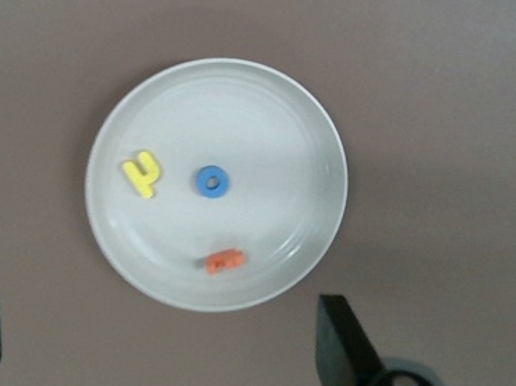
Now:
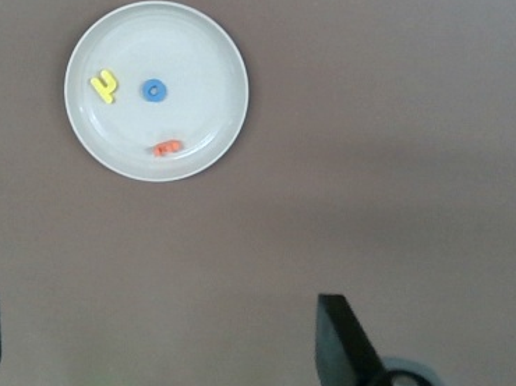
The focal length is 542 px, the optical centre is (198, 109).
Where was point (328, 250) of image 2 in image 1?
out of view
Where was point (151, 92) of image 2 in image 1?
[207, 184]
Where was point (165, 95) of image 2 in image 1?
[226, 188]
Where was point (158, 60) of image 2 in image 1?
[220, 139]
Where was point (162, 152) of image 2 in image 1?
[217, 268]
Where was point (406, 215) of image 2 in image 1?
out of view
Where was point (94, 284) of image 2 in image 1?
out of view
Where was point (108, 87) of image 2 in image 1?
[147, 175]
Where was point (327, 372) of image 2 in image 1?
on the gripper
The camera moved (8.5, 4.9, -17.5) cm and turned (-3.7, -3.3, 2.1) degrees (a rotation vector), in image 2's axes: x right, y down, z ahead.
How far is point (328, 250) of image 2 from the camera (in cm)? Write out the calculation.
Match in image 1: out of view, so can't triangulate
Depth ≈ 65.0 cm
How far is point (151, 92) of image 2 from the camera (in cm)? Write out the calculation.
Match in image 1: (207, 184)
Lens distortion: small
With the camera's turn undone = (207, 184) rotated by (3.7, 3.3, -2.1) degrees = (240, 148)
Parallax in x = 240 - 151 = 89 px
Pixels from centre = 240 - 198 = 42 px
Depth = (focal length * move right - pixels from centre * move ahead) / parallax = (542 * 8.5 - 42 * (-17.5)) / 89 = (4607 - (-735)) / 89 = 5342 / 89 = 60.0 cm
